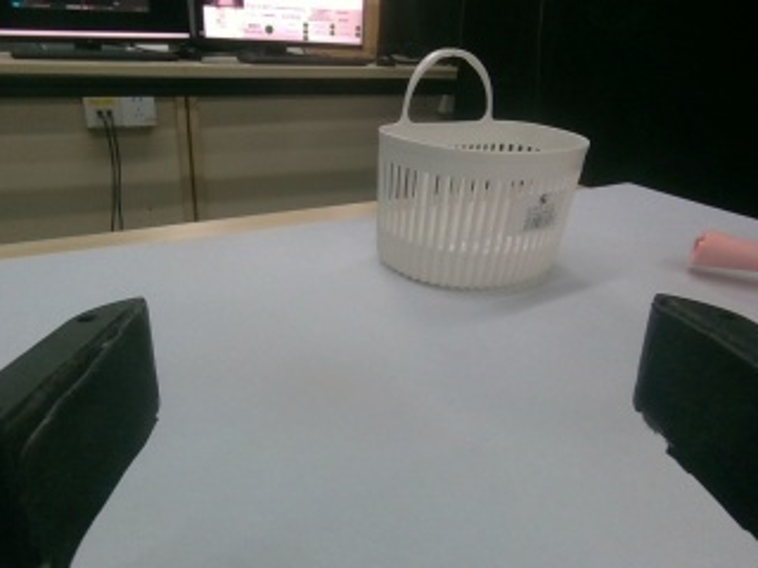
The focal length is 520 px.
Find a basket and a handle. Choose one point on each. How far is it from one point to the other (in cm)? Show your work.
Basket: at (477, 178), depth ≈ 32.6 cm
Handle: at (448, 53), depth ≈ 39.3 cm
Offset across the image ≈ 11.1 cm
Depth offset = 39.3 − 32.6 = 6.7 cm
Straight-line distance = √(offset across the image² + depth offset²) = √(11.1² + 6.7²) = 13.0 cm
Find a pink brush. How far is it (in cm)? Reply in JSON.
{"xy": [721, 252], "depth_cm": 39.4}
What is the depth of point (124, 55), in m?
1.428
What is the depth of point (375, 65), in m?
1.684
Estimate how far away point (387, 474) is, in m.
0.213
